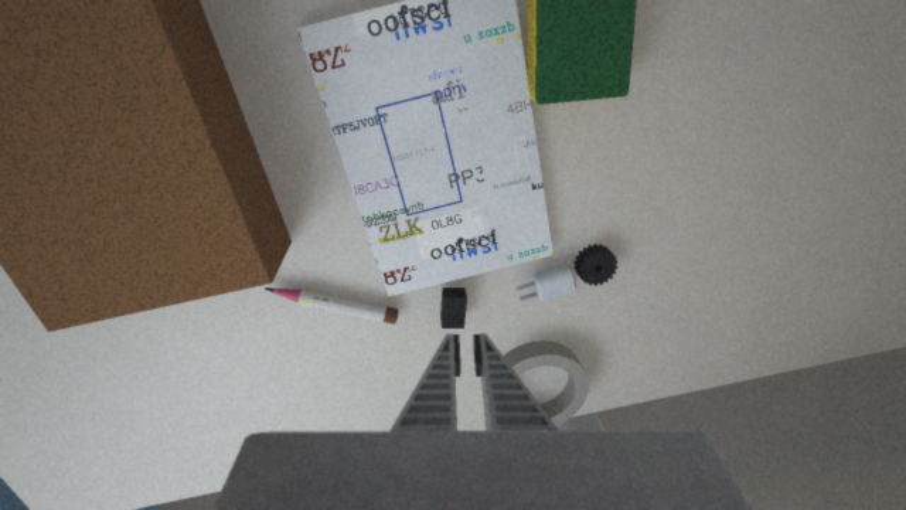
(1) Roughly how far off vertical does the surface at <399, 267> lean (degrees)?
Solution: 90°
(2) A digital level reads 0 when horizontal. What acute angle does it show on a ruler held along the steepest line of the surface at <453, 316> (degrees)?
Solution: 0°
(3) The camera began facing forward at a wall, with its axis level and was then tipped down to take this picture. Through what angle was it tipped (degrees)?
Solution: 63°
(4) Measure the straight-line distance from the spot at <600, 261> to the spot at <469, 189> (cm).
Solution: 14.8 cm
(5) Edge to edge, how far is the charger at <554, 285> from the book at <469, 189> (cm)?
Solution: 1.4 cm
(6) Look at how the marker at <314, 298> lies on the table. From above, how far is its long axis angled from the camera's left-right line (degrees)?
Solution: 18°
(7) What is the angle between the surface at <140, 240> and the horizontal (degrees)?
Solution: 0°
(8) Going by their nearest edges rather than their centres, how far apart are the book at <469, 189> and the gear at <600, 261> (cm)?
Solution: 2.7 cm
